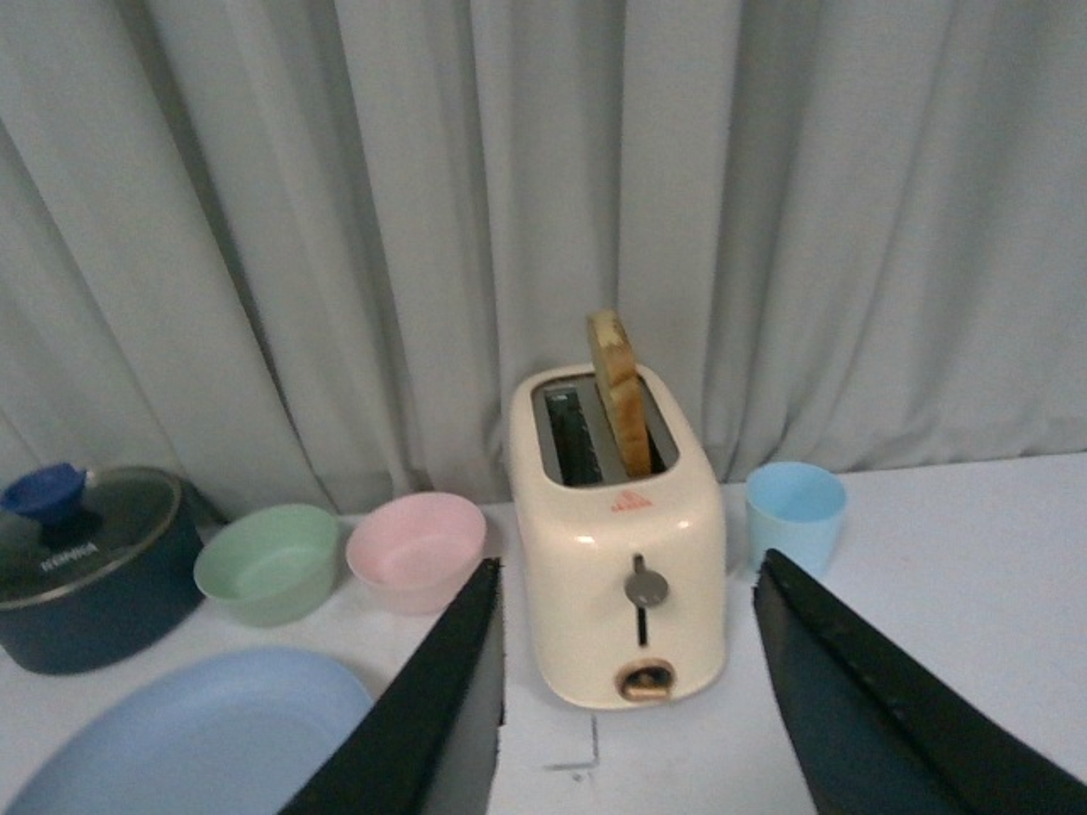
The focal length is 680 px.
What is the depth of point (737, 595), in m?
0.54
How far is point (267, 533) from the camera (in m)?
0.61
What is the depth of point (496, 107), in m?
0.43
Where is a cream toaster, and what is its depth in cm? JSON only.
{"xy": [624, 552], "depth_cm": 38.3}
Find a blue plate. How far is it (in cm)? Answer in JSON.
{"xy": [231, 730], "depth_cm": 46.5}
